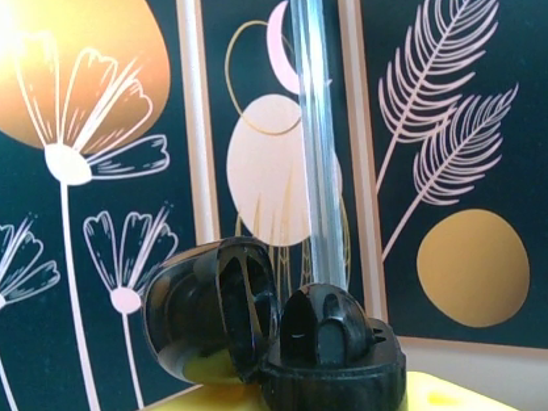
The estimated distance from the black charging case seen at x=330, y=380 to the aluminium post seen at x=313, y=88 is 34.6 inches.
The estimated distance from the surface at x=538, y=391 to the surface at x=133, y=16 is 29.6 inches.
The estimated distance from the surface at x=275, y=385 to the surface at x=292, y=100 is 33.9 inches.
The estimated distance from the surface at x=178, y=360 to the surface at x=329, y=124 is 33.9 inches.
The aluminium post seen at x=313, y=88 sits 35.9 inches from the camera.
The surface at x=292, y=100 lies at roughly 35.5 inches from the camera.
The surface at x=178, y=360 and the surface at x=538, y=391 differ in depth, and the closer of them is the surface at x=178, y=360.
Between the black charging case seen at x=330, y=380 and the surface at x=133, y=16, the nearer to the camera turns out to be the black charging case seen at x=330, y=380.
